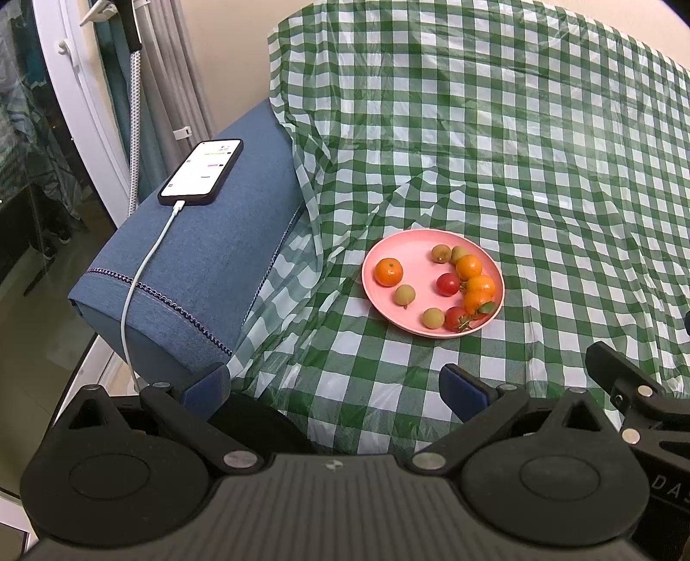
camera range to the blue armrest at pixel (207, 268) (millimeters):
309
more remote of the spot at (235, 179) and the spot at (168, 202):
spot at (235, 179)
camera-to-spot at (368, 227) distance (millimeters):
518
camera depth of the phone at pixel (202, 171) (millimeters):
369
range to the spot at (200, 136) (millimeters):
901
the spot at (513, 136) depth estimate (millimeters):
560
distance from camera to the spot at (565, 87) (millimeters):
481
